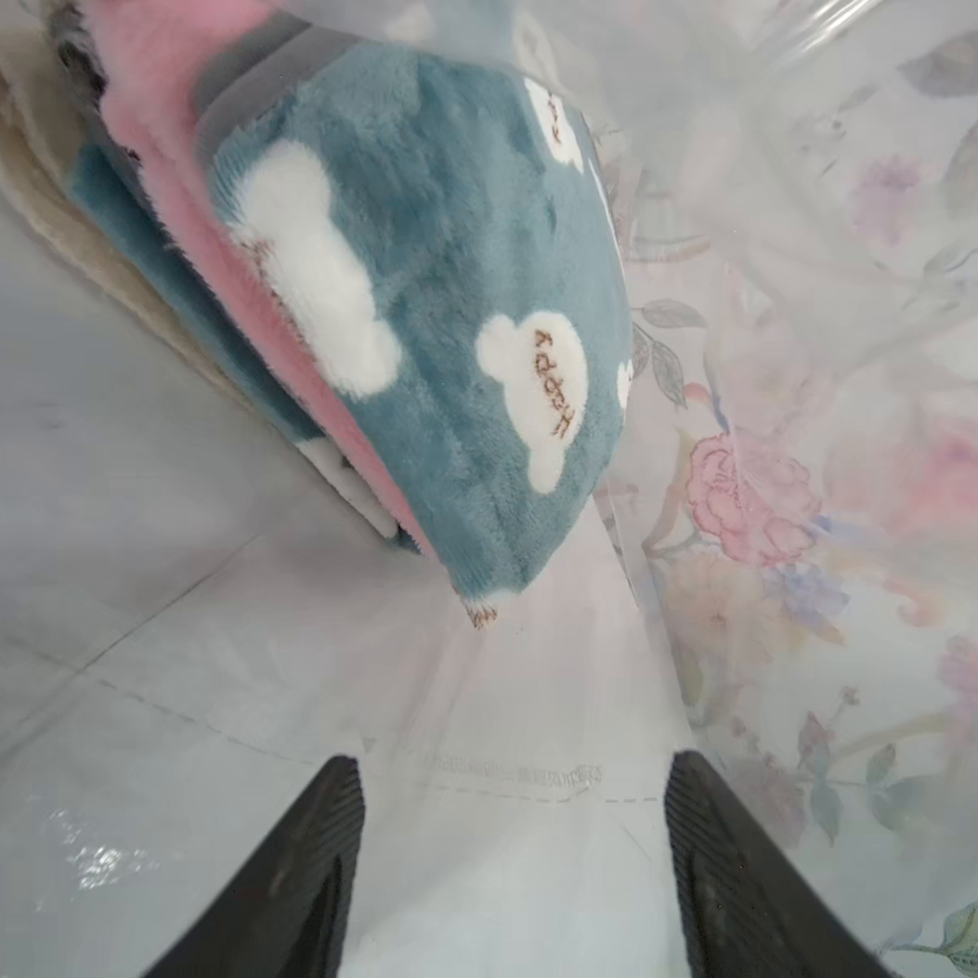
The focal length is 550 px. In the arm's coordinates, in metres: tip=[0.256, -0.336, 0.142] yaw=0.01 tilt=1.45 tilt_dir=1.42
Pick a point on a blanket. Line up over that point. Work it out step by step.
Blanket: at (422, 295)
Where the gripper would land: (128, 927)
Error right in the image ≈ -0.046 m, ignoring height (the point only appears right of the landing spot because of the viewpoint)
Error up in the image ≈ 0.119 m
Image right, in the arm's axes = (cos(yaw), sin(yaw)) = (cos(0.01), sin(0.01)) = (1.000, 0.010)
Image up, in the arm's axes = (-sin(yaw), cos(yaw)) = (-0.010, 1.000)
Move = error right × image right + error up × image up = -0.046 × (1.000, 0.010) + 0.119 × (-0.010, 1.000) = (-0.047, 0.119) m
Target = tip + move = (0.256, -0.336) + (-0.047, 0.119) = (0.209, -0.217) m
Distance to move = √((-0.047)² + 0.119²) = 0.128 m
Lined up already (within 0.02 m)? 0.128 ≥ 0.02, so no
